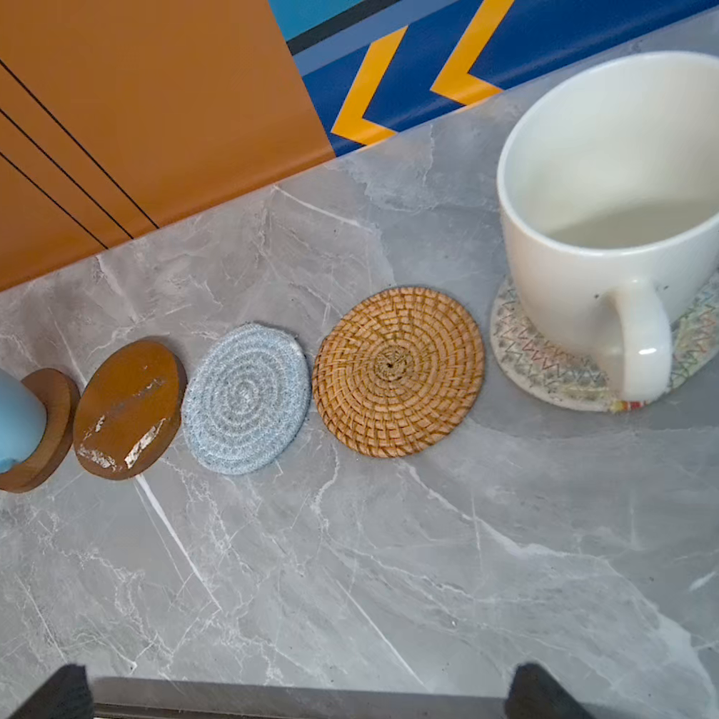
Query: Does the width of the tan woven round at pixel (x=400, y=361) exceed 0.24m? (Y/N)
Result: N
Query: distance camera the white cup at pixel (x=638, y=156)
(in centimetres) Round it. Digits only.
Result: 20
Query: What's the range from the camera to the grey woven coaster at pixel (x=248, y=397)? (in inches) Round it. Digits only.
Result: 13
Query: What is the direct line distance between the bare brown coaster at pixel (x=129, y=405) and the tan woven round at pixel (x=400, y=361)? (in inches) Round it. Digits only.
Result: 8
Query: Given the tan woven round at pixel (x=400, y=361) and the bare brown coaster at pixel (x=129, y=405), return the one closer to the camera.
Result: tan woven round
